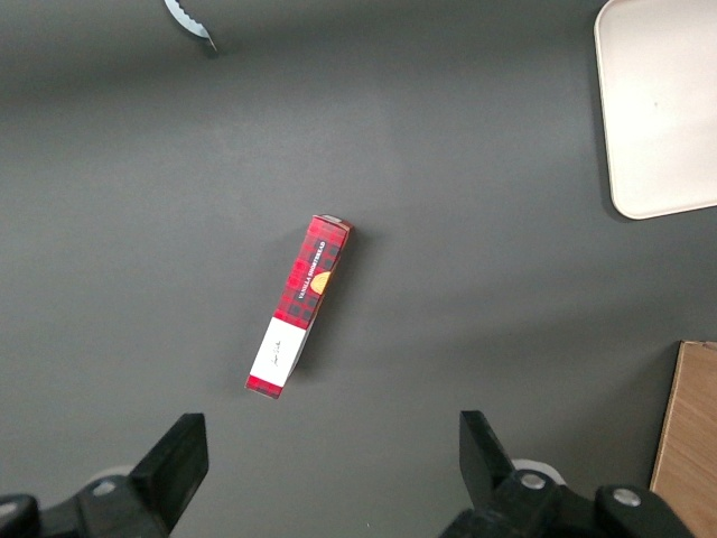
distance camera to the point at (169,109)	53.0 cm
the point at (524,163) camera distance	52.9 cm
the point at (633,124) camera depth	52.0 cm
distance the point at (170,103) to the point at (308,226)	22.6 cm
